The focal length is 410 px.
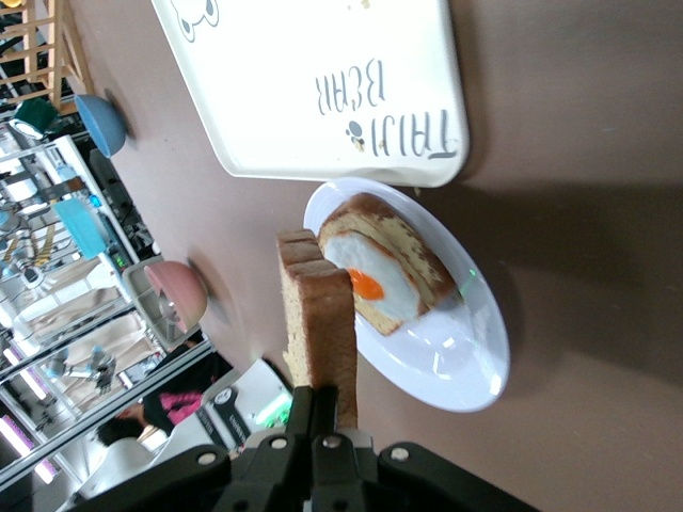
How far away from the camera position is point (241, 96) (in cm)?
43.4

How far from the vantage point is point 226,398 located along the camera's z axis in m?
0.87

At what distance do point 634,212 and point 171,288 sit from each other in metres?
0.98

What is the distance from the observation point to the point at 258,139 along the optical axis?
1.480ft

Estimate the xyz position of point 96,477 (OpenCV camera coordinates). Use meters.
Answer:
(-0.478, 0.425, 0.790)

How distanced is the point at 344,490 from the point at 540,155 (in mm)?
202

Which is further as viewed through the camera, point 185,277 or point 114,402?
point 114,402

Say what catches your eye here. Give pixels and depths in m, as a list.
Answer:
- egg slice (384, 272): 0.304 m
- plate (469, 364): 0.323 m

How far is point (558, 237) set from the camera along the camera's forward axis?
0.782ft

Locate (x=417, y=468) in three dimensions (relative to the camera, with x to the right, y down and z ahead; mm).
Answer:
(18, 53, 102)

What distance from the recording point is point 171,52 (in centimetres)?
52.4

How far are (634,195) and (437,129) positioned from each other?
114 millimetres

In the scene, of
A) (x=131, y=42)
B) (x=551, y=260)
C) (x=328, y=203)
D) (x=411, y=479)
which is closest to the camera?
(x=411, y=479)

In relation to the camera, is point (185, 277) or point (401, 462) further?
point (185, 277)

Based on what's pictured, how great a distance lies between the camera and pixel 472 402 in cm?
33.1

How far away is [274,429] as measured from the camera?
0.13m

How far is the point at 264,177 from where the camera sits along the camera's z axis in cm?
47.6

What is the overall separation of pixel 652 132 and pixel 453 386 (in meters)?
0.24
